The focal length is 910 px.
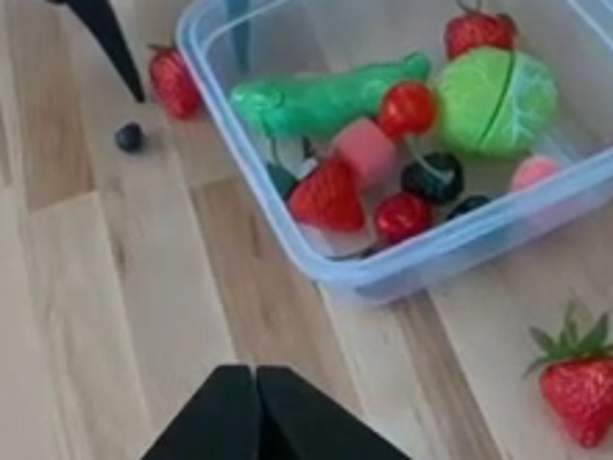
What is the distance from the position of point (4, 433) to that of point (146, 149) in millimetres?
161

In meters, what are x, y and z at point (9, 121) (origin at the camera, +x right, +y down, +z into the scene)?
(-0.165, -0.060, 0.485)

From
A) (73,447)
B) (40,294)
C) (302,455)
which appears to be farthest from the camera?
(40,294)

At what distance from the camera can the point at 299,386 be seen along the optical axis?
99mm

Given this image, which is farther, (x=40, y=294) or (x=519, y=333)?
(x=40, y=294)

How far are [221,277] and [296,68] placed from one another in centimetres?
12.6

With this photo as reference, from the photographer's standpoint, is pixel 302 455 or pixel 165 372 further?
pixel 165 372

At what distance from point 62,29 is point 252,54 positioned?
0.396 feet

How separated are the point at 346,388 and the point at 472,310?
6.3cm

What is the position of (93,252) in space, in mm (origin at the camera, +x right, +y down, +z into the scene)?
(-105, 11, 432)

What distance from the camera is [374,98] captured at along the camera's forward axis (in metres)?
0.437

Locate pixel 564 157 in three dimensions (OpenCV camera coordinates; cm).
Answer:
(11.4, -3.2, 42.7)

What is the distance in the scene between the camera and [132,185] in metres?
0.451

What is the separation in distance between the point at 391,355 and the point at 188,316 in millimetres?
93

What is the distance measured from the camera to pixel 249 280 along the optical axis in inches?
16.32

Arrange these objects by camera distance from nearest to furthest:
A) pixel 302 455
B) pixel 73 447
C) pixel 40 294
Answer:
1. pixel 302 455
2. pixel 73 447
3. pixel 40 294

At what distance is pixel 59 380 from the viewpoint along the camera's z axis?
1.308 feet

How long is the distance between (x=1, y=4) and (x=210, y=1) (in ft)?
0.553

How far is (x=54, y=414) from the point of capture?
1.279 ft

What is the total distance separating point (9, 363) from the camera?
0.406 m

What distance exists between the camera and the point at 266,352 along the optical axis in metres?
0.394

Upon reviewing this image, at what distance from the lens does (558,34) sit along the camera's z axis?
46.3 cm
